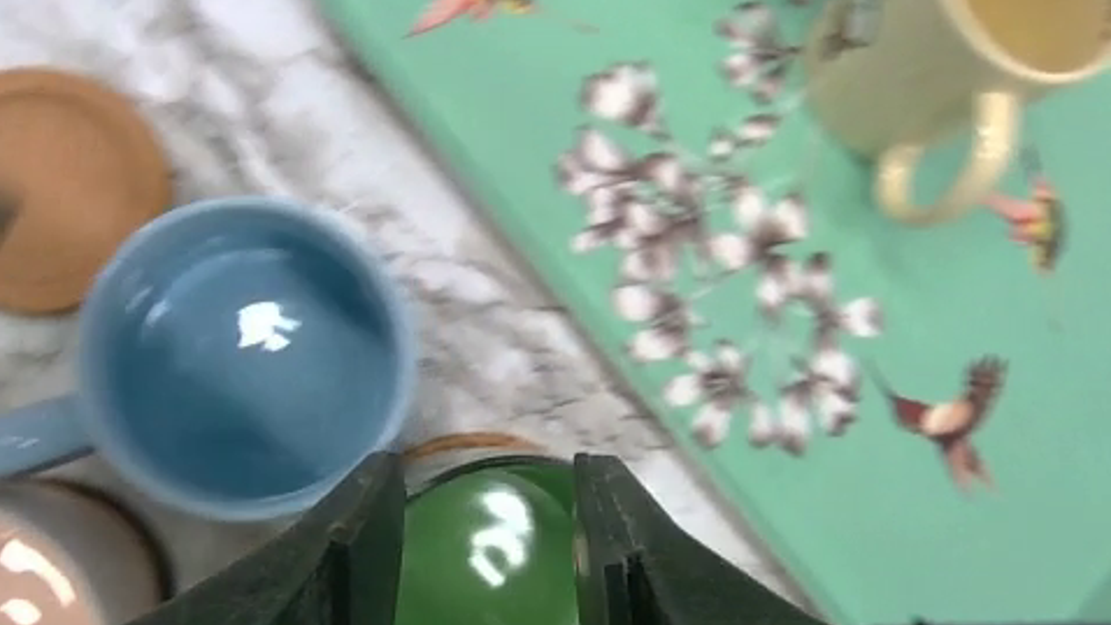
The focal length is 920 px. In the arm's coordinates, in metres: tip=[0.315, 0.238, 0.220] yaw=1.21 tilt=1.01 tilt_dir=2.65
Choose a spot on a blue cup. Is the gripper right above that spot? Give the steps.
Blue cup: at (249, 347)
Spot straight below the gripper: (395, 468)
Error right in the picture ≈ -0.053 m
Error up in the picture ≈ 0.044 m
Picture right, in the arm's axes = (cos(yaw), sin(yaw)) = (cos(1.21), sin(1.21)) = (0.353, 0.936)
Picture up, in the arm's axes = (-sin(yaw), cos(yaw)) = (-0.936, 0.353)
Move = error right × picture right + error up × picture up = -0.053 × (0.353, 0.936) + 0.044 × (-0.936, 0.353) = (-0.060, -0.034) m
Goal = tip + move = (0.315, 0.238) + (-0.060, -0.034) = (0.255, 0.204) m
Distance to move = √((-0.060)² + (-0.034)²) = 0.069 m
Lined up (within 0.02 m)? 0.069 ≥ 0.02, so no
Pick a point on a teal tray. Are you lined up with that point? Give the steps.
Teal tray: at (614, 110)
Spot straight below the gripper: (395, 468)
Error right in the picture ≈ 0.086 m
Error up in the picture ≈ 0.145 m
Picture right, in the arm's axes = (cos(yaw), sin(yaw)) = (cos(1.21), sin(1.21)) = (0.353, 0.936)
Picture up, in the arm's axes = (-sin(yaw), cos(yaw)) = (-0.936, 0.353)
Move = error right × picture right + error up × picture up = 0.086 × (0.353, 0.936) + 0.145 × (-0.936, 0.353) = (-0.105, 0.132) m
Goal = tip + move = (0.315, 0.238) + (-0.105, 0.132) = (0.210, 0.370) m
Distance to move = √((-0.105)² + 0.132²) = 0.169 m
Lined up (within 0.02 m)? 0.169 ≥ 0.02, so no
